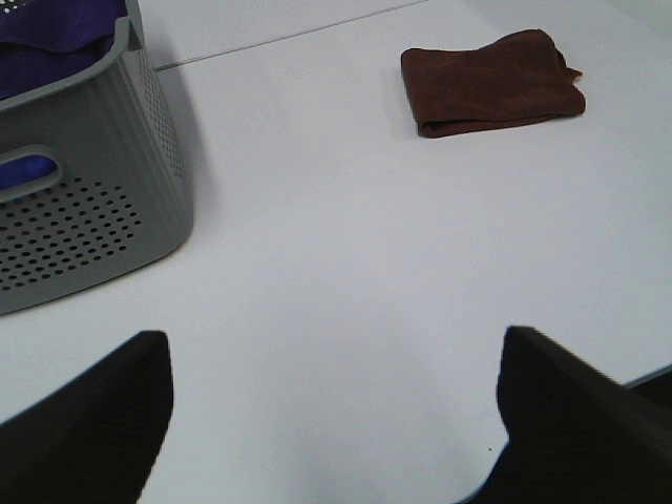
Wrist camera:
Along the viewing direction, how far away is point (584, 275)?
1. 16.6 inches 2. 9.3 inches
1.
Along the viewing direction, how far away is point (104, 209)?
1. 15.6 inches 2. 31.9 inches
1.
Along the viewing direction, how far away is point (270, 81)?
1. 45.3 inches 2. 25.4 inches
2.
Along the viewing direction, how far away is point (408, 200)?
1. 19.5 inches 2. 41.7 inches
1.
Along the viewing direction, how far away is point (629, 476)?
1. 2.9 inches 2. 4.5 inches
1.
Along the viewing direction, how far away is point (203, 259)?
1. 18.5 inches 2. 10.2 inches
1.
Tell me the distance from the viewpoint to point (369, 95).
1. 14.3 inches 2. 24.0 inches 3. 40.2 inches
2.
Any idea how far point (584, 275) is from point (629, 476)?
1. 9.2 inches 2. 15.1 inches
2.
